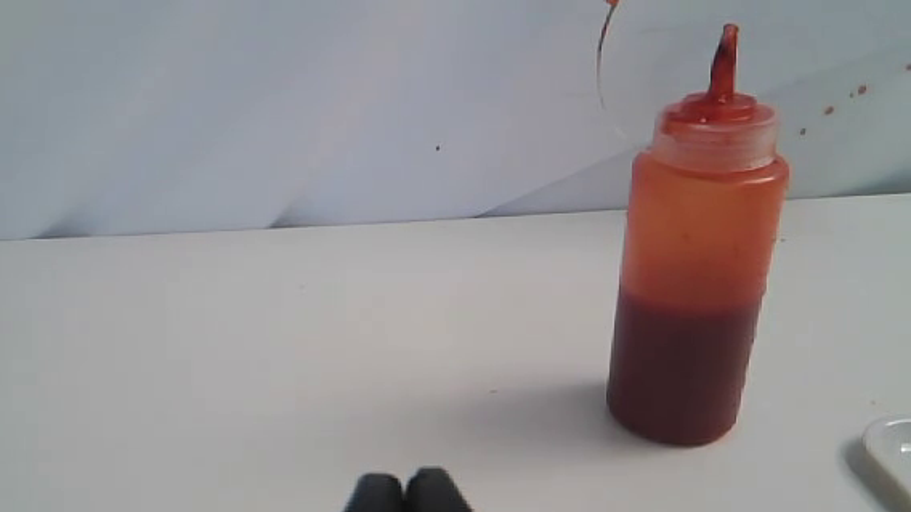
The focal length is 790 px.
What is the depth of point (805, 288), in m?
0.578
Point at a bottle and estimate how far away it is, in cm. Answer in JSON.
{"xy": [695, 259], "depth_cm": 38.0}
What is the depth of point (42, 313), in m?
0.591
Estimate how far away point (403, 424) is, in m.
0.455
